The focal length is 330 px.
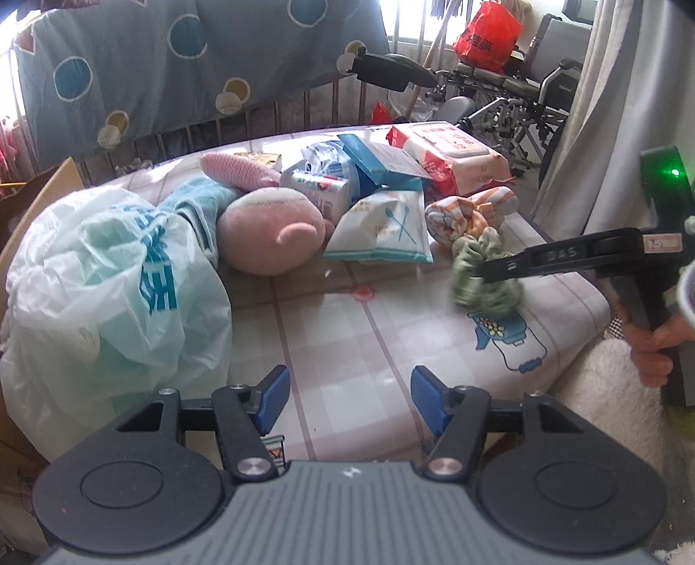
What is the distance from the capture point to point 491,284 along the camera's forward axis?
259mm

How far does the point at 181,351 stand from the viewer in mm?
169

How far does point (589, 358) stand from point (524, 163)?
3.685 feet

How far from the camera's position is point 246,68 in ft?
3.768

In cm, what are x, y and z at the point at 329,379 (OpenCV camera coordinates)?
(-1.4, 5.8, 22.7)

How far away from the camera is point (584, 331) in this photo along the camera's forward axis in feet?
0.840

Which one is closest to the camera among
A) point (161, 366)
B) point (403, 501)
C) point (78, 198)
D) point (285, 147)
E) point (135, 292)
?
point (403, 501)

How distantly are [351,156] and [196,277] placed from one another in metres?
0.244

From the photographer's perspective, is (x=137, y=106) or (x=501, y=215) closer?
(x=501, y=215)

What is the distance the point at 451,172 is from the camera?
0.376 metres

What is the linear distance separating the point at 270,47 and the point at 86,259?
4.885ft

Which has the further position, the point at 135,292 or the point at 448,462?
the point at 135,292

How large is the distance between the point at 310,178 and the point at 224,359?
200mm

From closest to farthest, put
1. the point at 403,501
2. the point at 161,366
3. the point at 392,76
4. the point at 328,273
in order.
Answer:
1. the point at 403,501
2. the point at 161,366
3. the point at 328,273
4. the point at 392,76

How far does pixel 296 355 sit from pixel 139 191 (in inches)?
15.22

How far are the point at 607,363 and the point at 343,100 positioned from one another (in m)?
1.676

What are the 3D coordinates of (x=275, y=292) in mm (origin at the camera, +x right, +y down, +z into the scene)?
(-65, -5, 283)

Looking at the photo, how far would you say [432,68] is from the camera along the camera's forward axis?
53.12 inches

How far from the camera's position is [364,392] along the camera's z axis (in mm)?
220

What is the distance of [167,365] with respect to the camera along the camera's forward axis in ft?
0.497

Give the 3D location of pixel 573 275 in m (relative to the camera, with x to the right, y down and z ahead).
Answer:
(0.252, -0.025, 0.303)

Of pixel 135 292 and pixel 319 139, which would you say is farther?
pixel 319 139

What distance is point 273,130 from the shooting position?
58.23 inches
